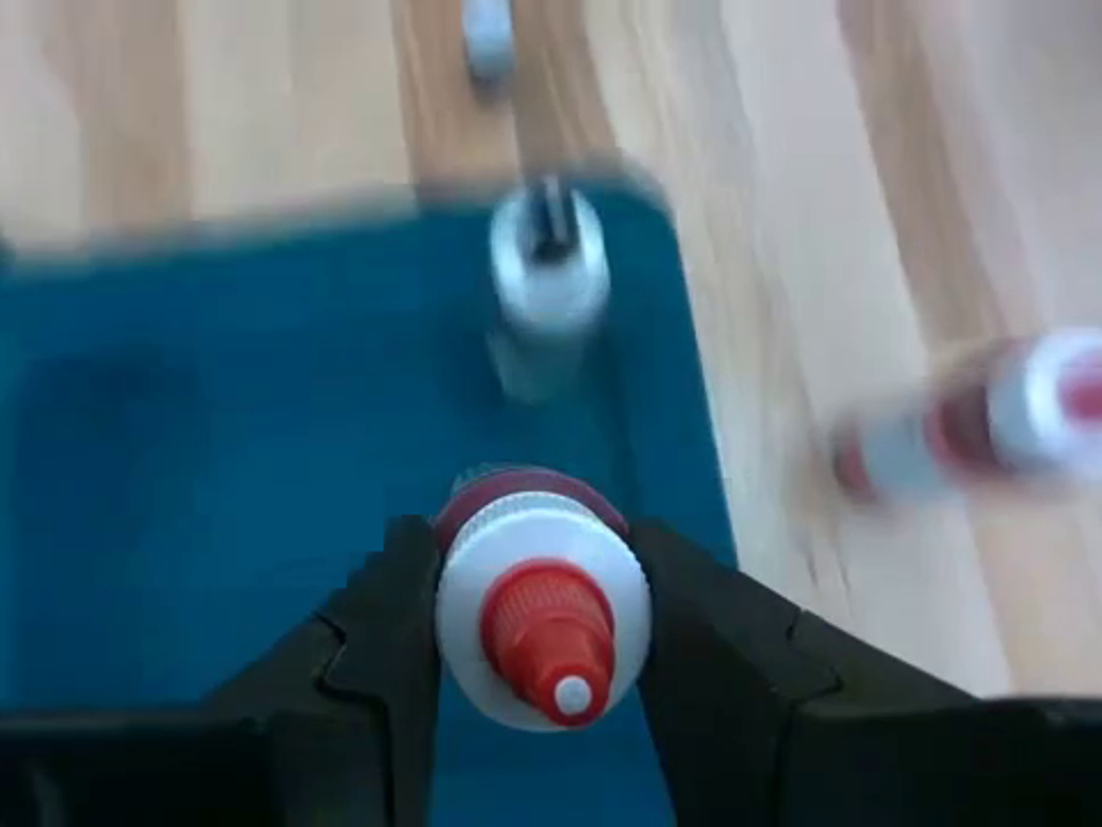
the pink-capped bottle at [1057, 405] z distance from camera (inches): 6.4
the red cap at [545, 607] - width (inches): 0.6
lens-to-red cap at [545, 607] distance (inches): 3.2
